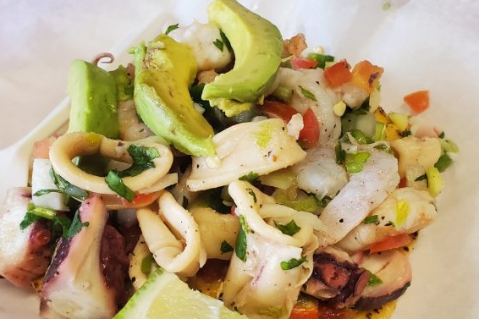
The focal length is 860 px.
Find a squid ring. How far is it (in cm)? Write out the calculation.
Pixel: (109, 151)
Edges: (49, 155), (171, 165)
Span in pixels = √((171 − 49)² + (165 − 155)²) = 122 px
True span ≈ 3.1 cm
Depth = focal length × true span / span in pixels = 860 × 3.1 / 122 = 21.9 cm
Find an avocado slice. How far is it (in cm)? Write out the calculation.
Pixel: (170, 96)
Edges: (151, 42), (192, 155)
Span in pixels = √((192 − 151)² + (155 − 42)²) = 120 px
True span ≈ 3.2 cm
Depth = focal length × true span / span in pixels = 860 × 3.2 / 120 = 22.9 cm
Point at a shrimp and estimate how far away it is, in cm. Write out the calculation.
Pixel: (393, 218)
Edges: (338, 247), (432, 198)
Span in pixels = √((432 − 338)² + (247 − 198)²) = 106 px
True span ≈ 2.8 cm
Depth = focal length × true span / span in pixels = 860 × 2.8 / 106 = 22.7 cm
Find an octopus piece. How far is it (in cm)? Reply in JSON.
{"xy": [87, 271], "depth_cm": 21.2}
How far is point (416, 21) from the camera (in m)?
0.29
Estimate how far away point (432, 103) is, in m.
0.28
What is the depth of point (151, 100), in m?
0.23
